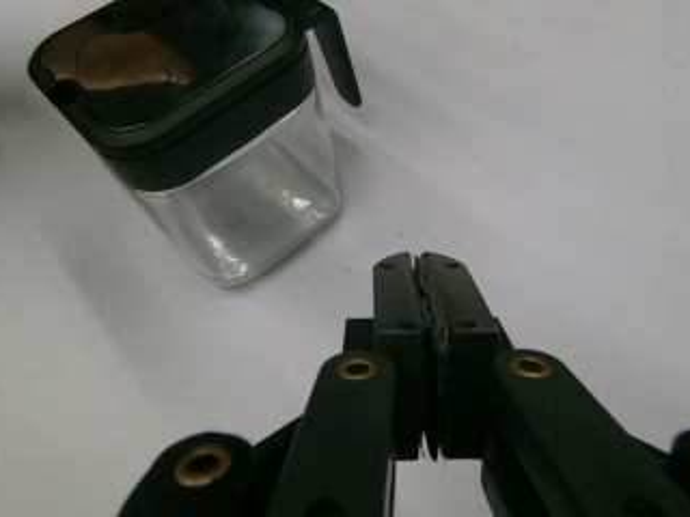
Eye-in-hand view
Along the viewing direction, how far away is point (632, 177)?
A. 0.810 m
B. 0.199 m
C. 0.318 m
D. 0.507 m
B
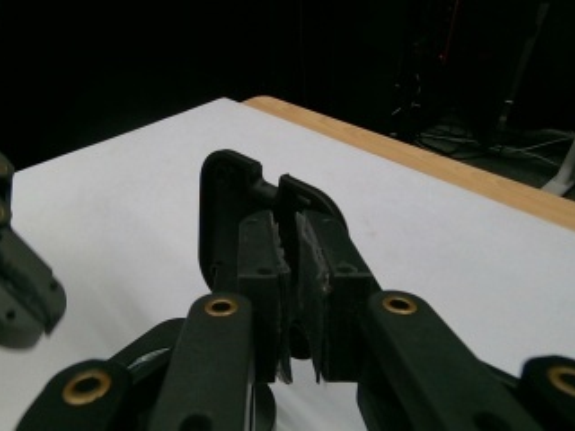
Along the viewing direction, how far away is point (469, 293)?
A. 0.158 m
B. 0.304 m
B
